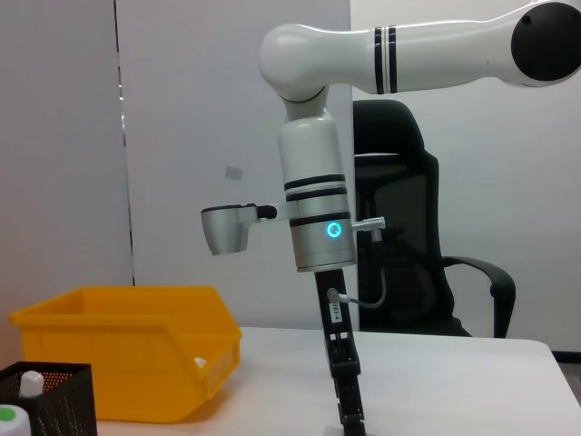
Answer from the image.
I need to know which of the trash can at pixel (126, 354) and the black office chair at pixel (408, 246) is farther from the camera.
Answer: The black office chair
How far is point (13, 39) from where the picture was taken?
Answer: 69.2 centimetres
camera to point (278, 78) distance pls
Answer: 49.2 centimetres
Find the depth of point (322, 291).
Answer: 50.2 centimetres
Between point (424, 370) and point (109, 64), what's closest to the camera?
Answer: Point (424, 370)
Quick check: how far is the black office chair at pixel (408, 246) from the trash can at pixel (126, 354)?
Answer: 148.0 centimetres
